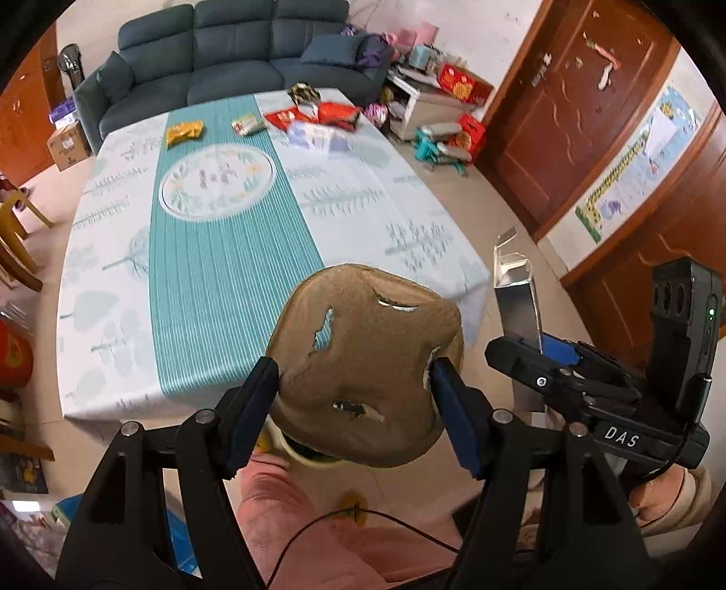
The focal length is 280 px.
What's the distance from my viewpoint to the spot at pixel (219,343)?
270 millimetres
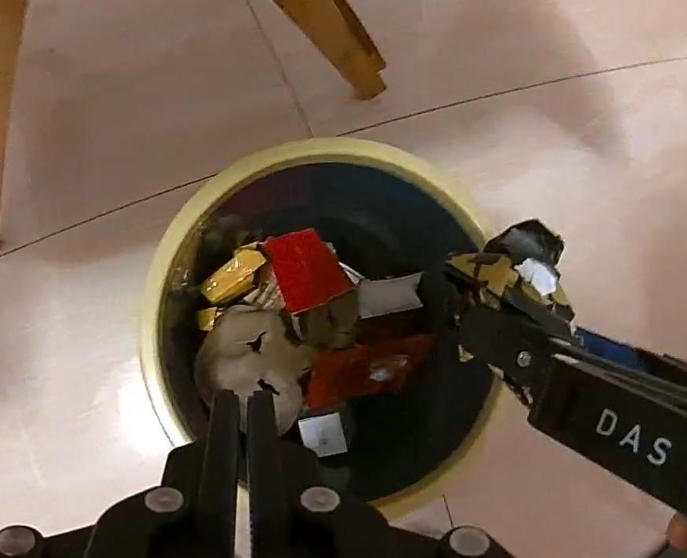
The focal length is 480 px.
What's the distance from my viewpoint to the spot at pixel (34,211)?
483 millimetres
